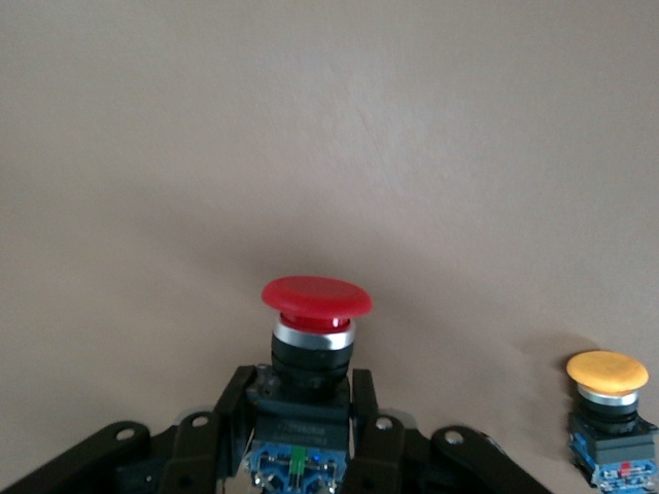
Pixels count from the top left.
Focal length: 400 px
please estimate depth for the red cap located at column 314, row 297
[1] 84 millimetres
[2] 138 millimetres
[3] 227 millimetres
[2]

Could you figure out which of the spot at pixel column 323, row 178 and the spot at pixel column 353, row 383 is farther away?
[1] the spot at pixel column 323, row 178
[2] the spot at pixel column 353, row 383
[1]

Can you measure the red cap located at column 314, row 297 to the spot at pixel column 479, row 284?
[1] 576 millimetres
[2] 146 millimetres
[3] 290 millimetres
[2]

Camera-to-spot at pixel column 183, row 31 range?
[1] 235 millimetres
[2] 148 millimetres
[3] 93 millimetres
[1]

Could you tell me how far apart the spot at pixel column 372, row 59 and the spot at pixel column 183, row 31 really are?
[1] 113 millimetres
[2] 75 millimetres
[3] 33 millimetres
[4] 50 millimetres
[1]

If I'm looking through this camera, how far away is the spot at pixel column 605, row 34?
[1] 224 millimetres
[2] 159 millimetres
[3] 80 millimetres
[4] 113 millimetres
[1]

